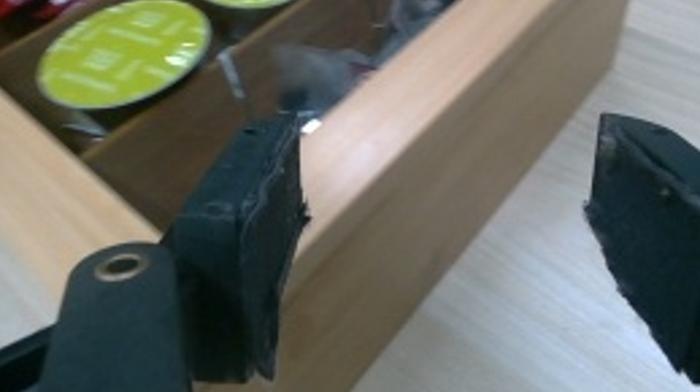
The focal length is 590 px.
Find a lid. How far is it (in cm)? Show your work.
Pixel: (128, 52)
Edges: (43, 94), (200, 15)
Size in pixels = sqrt((200 - 43)^2 + (94 - 15)^2) = 176 px
Real size ≈ 5.3 cm
Depth = focal length * real size / size in pixels = 590 * 5.3 / 176 = 17.8 cm
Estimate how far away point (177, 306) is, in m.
0.060
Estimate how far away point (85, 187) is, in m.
0.143
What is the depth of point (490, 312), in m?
0.205
